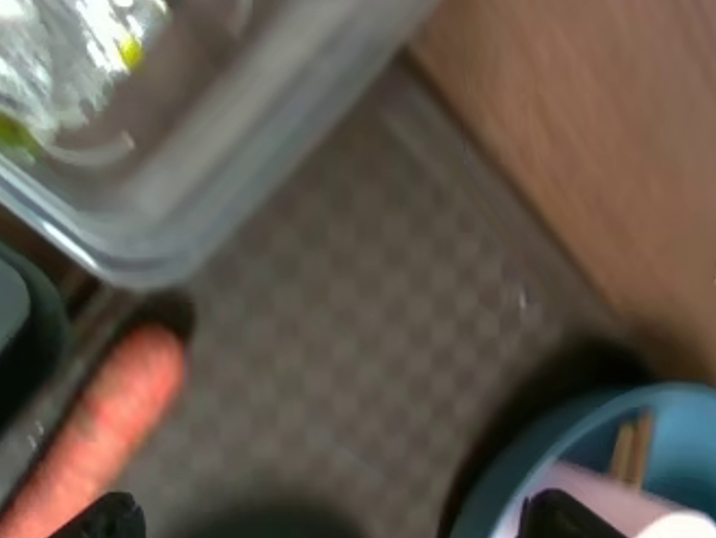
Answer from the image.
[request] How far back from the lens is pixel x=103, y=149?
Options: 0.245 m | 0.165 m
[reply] 0.245 m
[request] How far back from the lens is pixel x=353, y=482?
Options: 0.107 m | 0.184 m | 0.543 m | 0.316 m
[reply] 0.316 m
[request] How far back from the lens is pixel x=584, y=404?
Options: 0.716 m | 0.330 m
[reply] 0.330 m
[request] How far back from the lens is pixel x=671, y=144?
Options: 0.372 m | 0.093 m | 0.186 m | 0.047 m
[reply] 0.372 m
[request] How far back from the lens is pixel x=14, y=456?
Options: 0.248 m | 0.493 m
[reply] 0.248 m
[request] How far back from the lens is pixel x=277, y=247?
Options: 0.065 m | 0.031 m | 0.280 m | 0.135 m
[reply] 0.280 m
